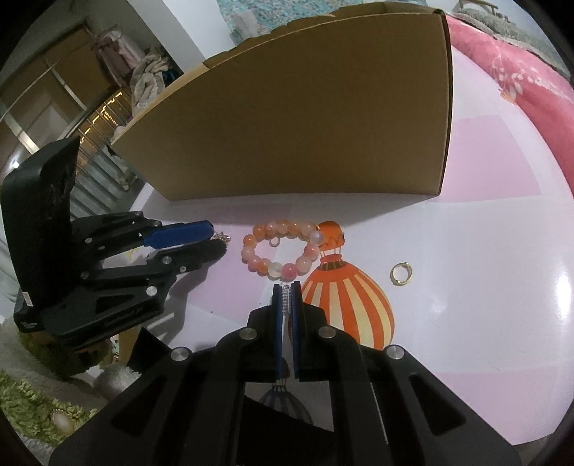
Between the spot at 336,257 and the spot at 188,309, what's closest to the camera?
Answer:
The spot at 336,257
Between the spot at 391,355 and the spot at 446,307, what's closest to the camera?
Answer:
The spot at 391,355
Between the spot at 266,379 and the spot at 101,198, what's closest to the camera?
Answer:
The spot at 266,379
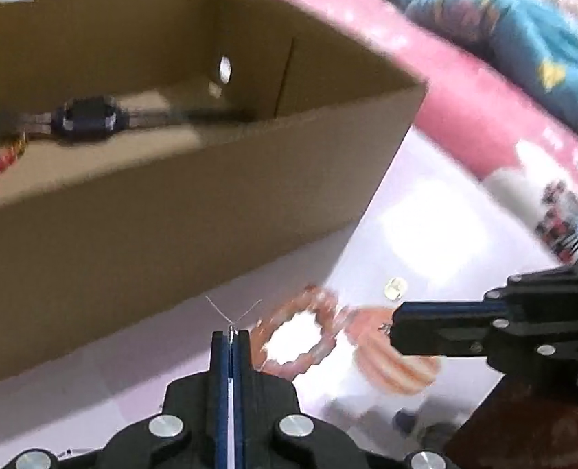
Between the spot at 355,460 and the spot at 209,124, what's closest to the camera?
Answer:
The spot at 355,460
Between the spot at 150,334 and the spot at 49,241, what's closest to the camera?
Answer:
The spot at 49,241
Between the spot at 99,235 and the spot at 383,311, what's closest to the camera?
Answer:
The spot at 99,235
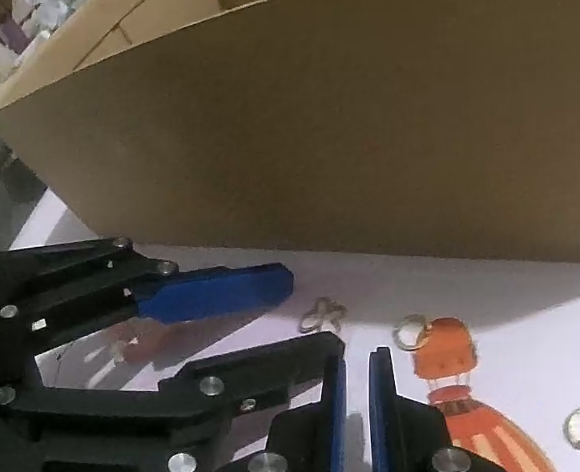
Between the spot at 115,4 and the spot at 251,417, what's closest to the camera?
Answer:
The spot at 251,417
Between the spot at 179,230 and the spot at 564,111, what's closest to the camera?
Answer:
The spot at 564,111
Between the spot at 52,257 and the spot at 243,240, what's closest to the camera?
Answer:
The spot at 52,257
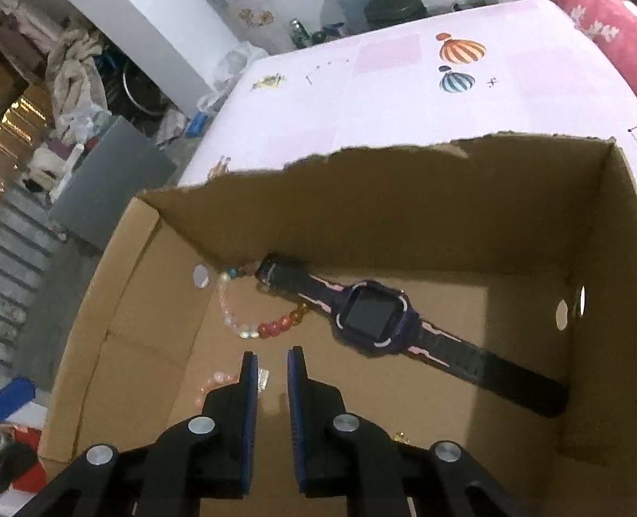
Between the spot at 487,396 and the spot at 493,179, what's closest to the camera?
Answer:
The spot at 493,179
Between the spot at 283,391 and the spot at 365,453, what's closest to the camera?
Answer:
The spot at 365,453
Between the spot at 440,186 and the spot at 217,383, what's closest to the camera?
Answer:
The spot at 440,186
